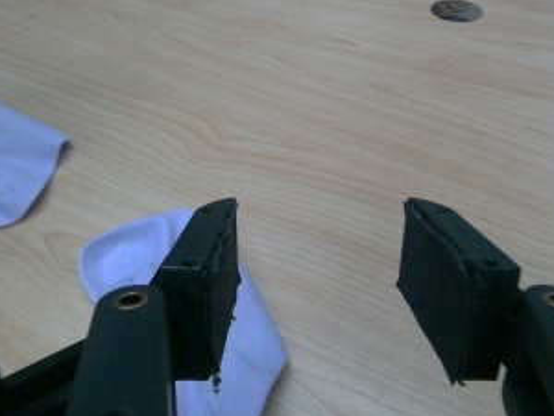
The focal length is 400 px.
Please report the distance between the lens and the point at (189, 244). 8.1 centimeters
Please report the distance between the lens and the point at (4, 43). 39.8 centimeters
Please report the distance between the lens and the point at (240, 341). 18.0 centimeters
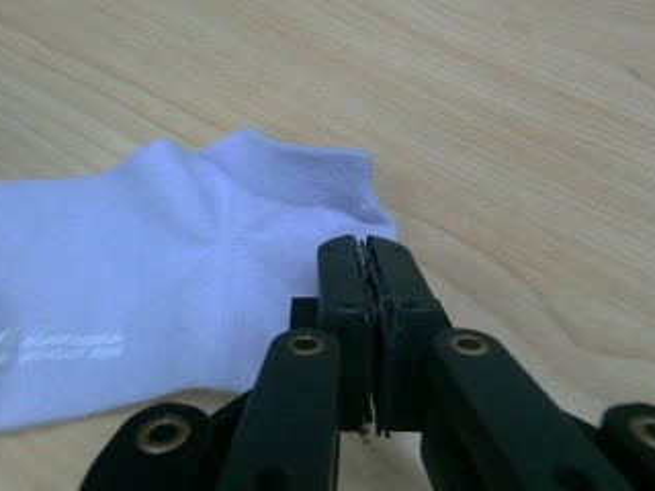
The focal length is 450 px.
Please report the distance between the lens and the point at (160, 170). 13.0 centimeters
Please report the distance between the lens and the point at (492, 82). 16.4 centimeters
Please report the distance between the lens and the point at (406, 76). 16.9 centimeters
